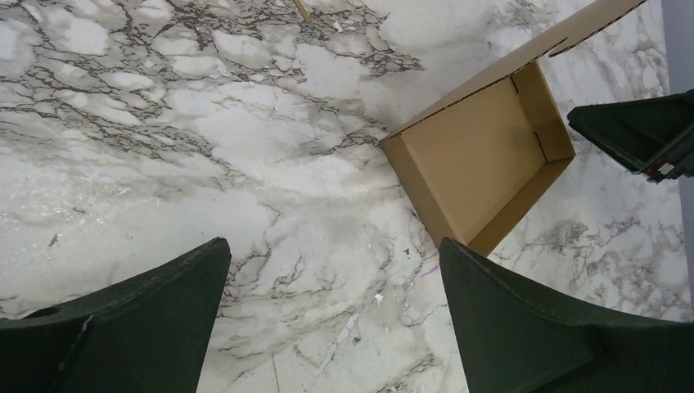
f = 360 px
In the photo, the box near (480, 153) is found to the right of the gripper.
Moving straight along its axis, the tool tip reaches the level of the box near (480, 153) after 0.182 m.
